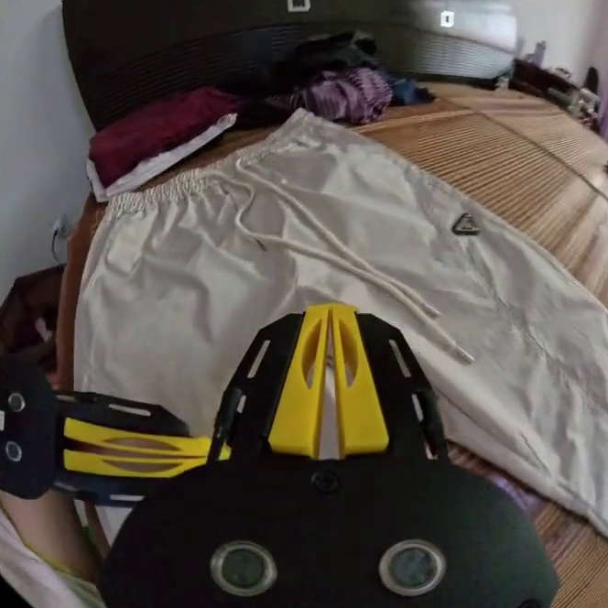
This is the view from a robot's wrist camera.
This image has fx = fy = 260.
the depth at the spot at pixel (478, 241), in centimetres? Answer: 33.5 cm.
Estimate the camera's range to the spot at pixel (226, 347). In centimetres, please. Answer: 28.3 cm.
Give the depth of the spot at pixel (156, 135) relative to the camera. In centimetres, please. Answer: 42.6 cm.
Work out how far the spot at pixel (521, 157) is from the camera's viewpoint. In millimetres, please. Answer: 451 mm.
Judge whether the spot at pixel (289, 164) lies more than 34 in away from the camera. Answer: No.
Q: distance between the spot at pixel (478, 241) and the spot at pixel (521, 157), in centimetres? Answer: 40.9 cm.
